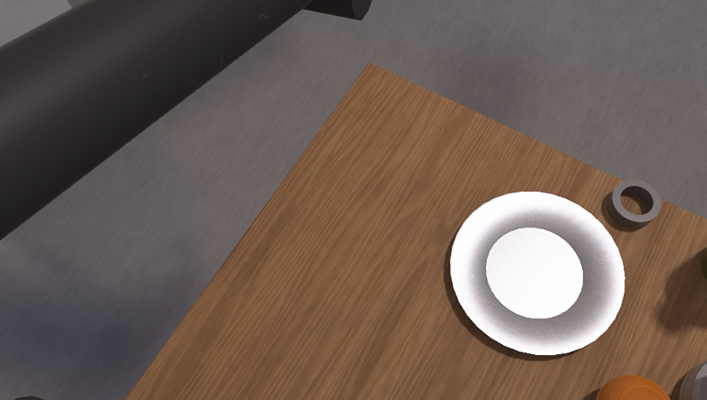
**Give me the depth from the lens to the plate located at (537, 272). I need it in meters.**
0.609

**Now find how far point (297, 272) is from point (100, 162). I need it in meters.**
0.389

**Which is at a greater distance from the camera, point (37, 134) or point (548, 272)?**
point (548, 272)

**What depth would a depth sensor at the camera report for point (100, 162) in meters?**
0.252

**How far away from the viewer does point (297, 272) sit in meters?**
0.628

